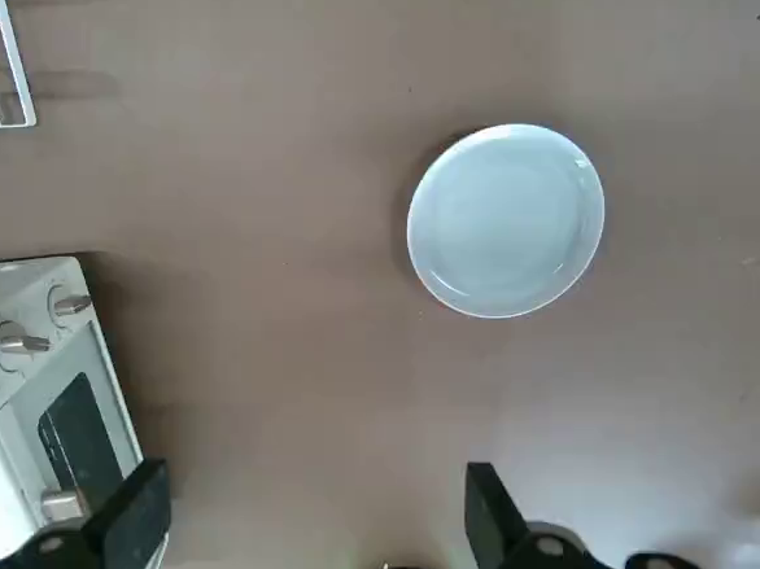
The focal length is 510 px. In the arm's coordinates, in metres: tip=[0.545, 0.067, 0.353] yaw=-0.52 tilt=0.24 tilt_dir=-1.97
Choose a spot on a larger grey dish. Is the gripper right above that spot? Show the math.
Larger grey dish: at (506, 218)
Going straight down, the gripper lands at: (333, 227)
Error right in the picture ~ 0.167 m
Error up in the picture ~ 0.009 m
Picture right, in the arm's axes = (cos(yaw), sin(yaw)) = (cos(-0.52), sin(-0.52)) = (0.868, -0.497)
Picture up, in the arm's axes = (-sin(yaw), cos(yaw)) = (0.497, 0.868)
Move = error right * picture right + error up * picture up = 0.167 * (0.868, -0.497) + 0.009 * (0.497, 0.868) = (0.149, -0.075) m
New position = tip + move = (0.545, 0.067) + (0.149, -0.075) = (0.694, -0.008) m
Distance to move = sqrt(0.149**2 + (-0.075)**2) = 0.167 m
Lined up (within 0.02 m)? 0.167 >= 0.02, so no
